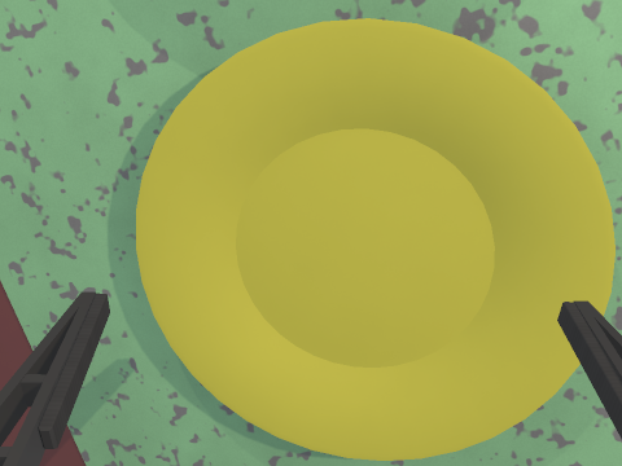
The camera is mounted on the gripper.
Distance from the spot at (188,407) to the plate seen at (372,238)?

0.13 m

How far into the scene is the spot at (188,407), counting from the camera?

0.31 m

Distance from camera: which is greater, the spot at (445,278) or the spot at (262,432)?

the spot at (262,432)

Say the depth of the plate seen at (372,238).

0.26 m

Which of the spot at (1,132) and the spot at (570,87) is the camera farther from?

the spot at (1,132)

For this image, determine the depth of the spot at (420,326).

0.27 m

Find the depth of the spot at (426,219).

0.25 m

how far apart the spot at (262,432) and the spot at (445,278)

0.12 m

